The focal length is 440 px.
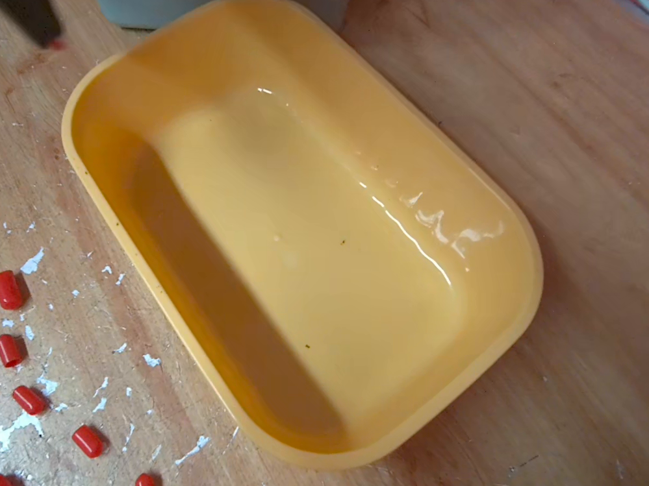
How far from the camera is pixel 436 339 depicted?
0.870 ft

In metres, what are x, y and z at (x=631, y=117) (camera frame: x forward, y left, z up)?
(0.364, -0.216, 0.082)

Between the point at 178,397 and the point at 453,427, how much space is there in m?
0.153

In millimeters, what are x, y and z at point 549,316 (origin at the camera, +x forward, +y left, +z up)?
(282, -130, -42)

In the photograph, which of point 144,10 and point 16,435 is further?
point 144,10

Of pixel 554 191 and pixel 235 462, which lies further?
pixel 554 191

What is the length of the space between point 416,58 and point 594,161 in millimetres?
144

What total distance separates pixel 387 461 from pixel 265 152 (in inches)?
7.86

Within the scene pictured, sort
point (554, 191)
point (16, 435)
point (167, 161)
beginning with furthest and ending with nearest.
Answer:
point (554, 191) → point (167, 161) → point (16, 435)

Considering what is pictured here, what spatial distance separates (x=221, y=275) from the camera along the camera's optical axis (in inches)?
10.47

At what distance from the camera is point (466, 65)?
1.221 feet

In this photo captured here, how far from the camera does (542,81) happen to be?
372 mm

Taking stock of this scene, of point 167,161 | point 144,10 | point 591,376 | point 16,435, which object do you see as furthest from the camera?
point 144,10

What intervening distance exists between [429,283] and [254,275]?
10.7 cm

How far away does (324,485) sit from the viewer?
0.733 feet

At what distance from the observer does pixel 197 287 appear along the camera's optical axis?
0.261 m

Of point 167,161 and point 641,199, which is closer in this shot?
point 167,161

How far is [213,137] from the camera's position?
312 millimetres

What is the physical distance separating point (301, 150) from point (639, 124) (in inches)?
9.61

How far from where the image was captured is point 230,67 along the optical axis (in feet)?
1.054

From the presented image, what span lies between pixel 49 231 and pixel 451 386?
0.255 m

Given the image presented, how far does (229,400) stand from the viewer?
179 millimetres

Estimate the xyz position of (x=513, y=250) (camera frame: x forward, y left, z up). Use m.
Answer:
(0.233, -0.090, -0.004)
